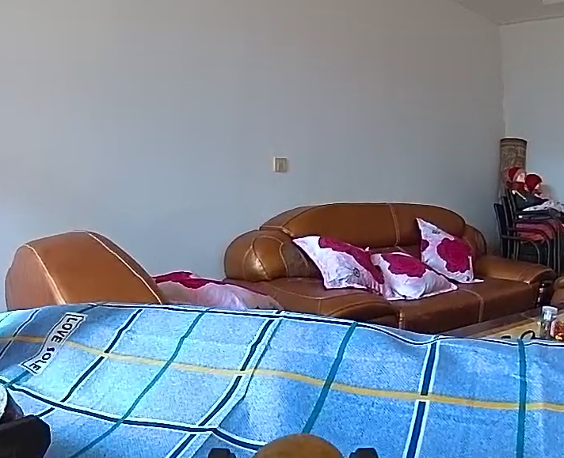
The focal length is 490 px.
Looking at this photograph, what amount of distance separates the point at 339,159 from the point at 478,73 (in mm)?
1896

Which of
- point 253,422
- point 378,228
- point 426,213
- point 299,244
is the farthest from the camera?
point 426,213

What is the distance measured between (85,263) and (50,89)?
1382mm

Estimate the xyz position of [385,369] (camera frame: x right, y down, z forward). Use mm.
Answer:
(84, 111, 374)

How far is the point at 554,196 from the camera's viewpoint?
12.598ft

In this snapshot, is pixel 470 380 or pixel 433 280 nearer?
pixel 470 380

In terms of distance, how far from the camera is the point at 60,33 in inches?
87.29

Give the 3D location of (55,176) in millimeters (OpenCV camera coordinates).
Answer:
(-1116, -309, 2245)

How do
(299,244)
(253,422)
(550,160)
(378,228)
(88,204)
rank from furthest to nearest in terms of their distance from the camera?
(550,160) → (378,228) → (299,244) → (88,204) → (253,422)

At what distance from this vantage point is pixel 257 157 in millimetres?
2880

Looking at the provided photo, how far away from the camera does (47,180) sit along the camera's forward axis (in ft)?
7.29

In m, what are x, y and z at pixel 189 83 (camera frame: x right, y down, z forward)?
(-0.509, -0.837, 2.632)

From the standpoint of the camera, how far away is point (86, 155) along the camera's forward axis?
2331 millimetres

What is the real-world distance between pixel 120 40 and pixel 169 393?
2458 millimetres

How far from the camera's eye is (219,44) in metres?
2.72

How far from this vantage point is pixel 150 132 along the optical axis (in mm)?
2522

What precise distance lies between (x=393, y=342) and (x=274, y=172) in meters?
2.59

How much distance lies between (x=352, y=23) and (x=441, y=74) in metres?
0.97

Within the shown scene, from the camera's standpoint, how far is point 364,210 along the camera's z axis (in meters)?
3.08

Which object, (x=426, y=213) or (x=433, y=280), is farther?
(x=426, y=213)

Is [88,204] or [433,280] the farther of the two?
[433,280]

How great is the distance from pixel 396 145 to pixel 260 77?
46.32 inches

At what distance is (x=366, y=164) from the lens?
3.33 m
